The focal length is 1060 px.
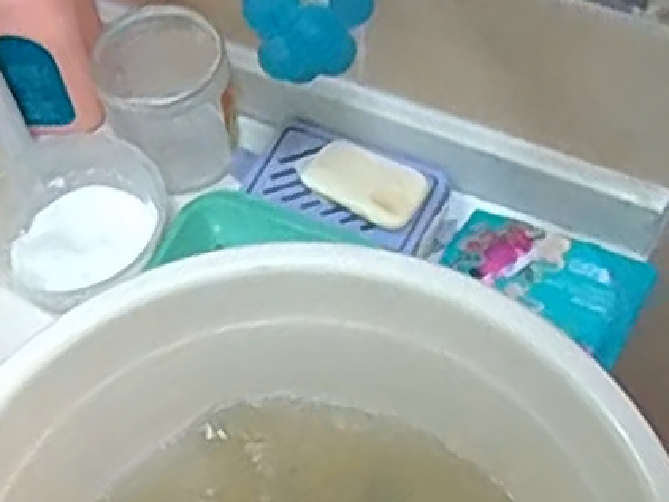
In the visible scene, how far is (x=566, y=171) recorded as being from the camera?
0.644 meters

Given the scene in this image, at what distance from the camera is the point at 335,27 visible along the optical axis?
47.9 cm

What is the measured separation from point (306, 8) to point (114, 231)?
25.0cm

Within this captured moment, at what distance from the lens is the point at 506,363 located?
51.7 cm

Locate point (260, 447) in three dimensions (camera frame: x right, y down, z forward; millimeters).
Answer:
(-40, 108, 577)

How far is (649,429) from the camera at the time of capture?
47.4 cm

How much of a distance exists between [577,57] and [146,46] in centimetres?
29.8

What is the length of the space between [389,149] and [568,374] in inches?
9.56

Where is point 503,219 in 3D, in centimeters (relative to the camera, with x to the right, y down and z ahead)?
(10.6, -1.9, 67.4)

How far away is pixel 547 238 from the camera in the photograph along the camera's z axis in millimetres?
653

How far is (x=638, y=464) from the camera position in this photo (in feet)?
1.544

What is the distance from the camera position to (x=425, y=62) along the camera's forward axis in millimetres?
637

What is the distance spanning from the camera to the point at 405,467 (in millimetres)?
574

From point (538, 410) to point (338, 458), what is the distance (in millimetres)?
119

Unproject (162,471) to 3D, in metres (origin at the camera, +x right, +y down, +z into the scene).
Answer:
(-0.096, 0.123, 0.585)

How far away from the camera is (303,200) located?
0.673 m

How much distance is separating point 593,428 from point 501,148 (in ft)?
0.716

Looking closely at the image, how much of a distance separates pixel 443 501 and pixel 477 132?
0.227 meters
